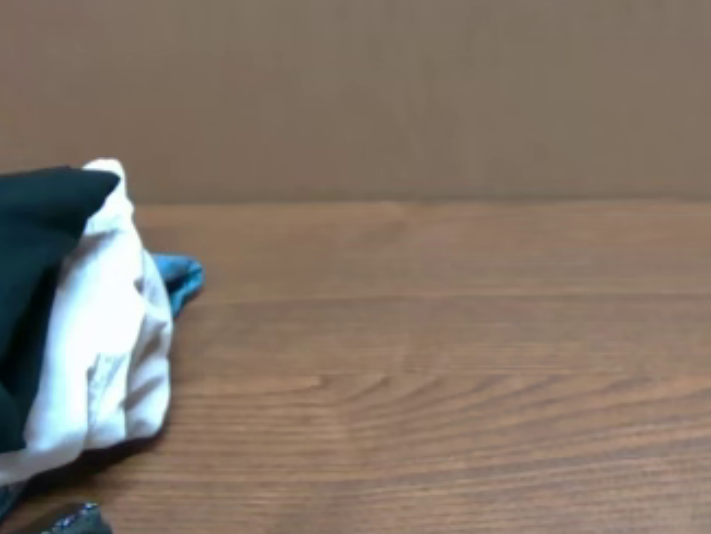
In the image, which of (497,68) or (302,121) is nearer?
(497,68)

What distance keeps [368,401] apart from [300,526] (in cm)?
8.9

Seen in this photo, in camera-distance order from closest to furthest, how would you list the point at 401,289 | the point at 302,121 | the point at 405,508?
the point at 405,508
the point at 401,289
the point at 302,121

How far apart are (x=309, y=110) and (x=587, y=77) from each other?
0.228m

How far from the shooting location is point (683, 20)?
0.518 m

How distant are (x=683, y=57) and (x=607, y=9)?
73 millimetres

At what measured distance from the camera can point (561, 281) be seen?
1.569 feet

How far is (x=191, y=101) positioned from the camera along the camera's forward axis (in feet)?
2.020

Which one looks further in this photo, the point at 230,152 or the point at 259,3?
the point at 230,152

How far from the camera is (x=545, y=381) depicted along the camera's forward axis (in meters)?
0.384

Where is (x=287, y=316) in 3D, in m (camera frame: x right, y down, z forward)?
(-0.042, 0.032, 0.470)

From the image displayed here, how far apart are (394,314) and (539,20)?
0.850 ft

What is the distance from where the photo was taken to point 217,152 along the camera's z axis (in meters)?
0.634

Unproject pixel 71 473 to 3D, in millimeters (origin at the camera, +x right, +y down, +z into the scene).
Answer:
(-135, 100, 359)

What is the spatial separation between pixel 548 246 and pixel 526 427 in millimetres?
209

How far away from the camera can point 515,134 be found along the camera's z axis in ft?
1.914

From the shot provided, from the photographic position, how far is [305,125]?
610 mm

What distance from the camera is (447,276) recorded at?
0.499 metres

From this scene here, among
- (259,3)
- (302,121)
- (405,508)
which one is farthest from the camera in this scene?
(302,121)

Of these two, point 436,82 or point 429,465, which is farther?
point 436,82

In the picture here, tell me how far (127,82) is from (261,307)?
0.253 meters

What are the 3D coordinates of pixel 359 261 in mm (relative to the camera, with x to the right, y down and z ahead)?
(5, -4, 530)

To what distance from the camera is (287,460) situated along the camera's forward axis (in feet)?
1.147
